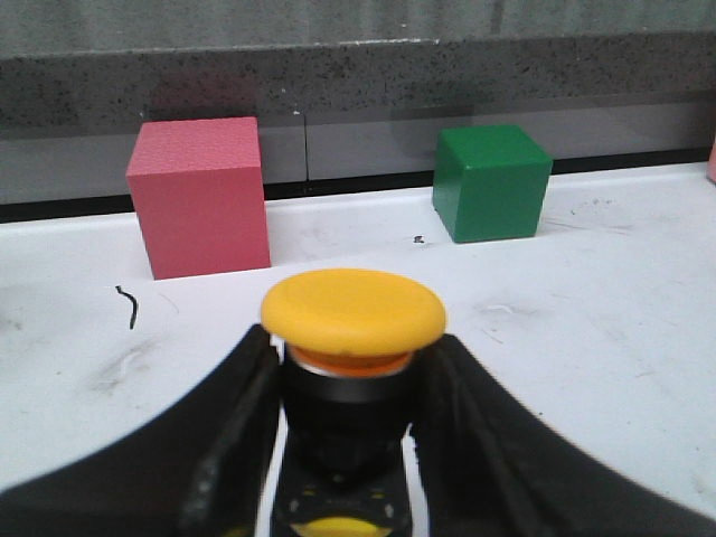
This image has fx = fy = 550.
Query: What's the z-distance of the pink cube @ (195, 170) from the camera?
Result: 9.8 inches.
Query: Set the gripper width for the pink cube @ (195, 170): how wide is it?
Result: 2.3 inches.
